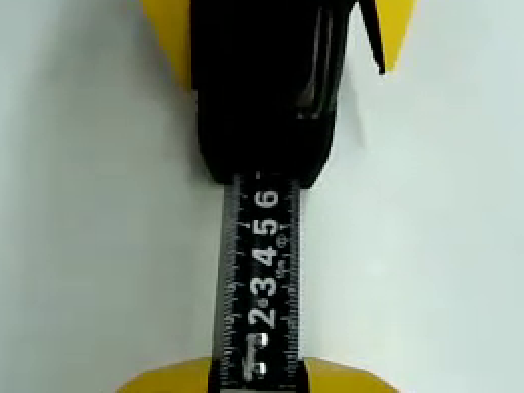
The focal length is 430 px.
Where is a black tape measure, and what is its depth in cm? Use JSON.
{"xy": [263, 206], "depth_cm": 13.6}
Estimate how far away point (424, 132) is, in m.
0.17
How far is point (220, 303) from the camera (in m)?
0.12
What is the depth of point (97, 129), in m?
0.17
